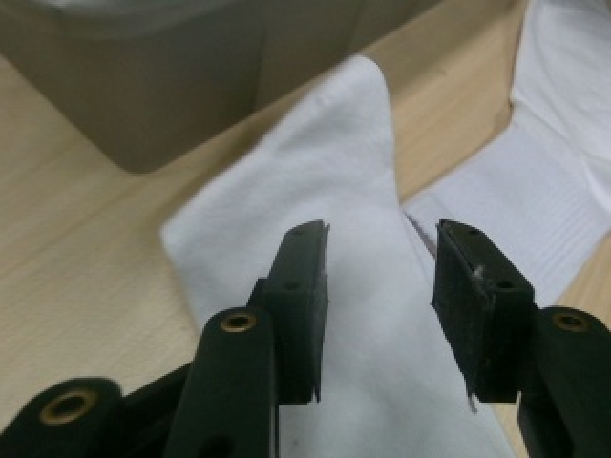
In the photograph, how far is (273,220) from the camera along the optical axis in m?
0.155

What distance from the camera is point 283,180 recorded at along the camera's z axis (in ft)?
0.522

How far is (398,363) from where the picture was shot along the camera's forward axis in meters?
0.142

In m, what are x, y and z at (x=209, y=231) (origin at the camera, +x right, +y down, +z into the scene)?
(-0.032, 0.001, 0.144)

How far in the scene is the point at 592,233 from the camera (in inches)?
7.64

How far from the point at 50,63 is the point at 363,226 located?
0.382ft

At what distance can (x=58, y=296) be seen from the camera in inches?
5.42

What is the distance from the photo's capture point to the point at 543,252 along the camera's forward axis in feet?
0.599

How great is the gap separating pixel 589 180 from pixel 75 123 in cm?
24.4

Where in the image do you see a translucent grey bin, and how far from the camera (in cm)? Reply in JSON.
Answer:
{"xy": [174, 65], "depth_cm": 12.3}

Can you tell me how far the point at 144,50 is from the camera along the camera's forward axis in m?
0.111

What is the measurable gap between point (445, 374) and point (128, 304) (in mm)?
113

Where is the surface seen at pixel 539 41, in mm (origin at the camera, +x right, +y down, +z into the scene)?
(155, -125, 259)

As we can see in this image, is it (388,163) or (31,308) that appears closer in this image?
(31,308)

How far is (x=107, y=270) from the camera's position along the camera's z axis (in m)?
0.144

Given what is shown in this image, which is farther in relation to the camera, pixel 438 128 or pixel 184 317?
pixel 438 128

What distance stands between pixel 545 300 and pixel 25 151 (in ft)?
0.701

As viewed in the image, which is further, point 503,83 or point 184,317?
point 503,83
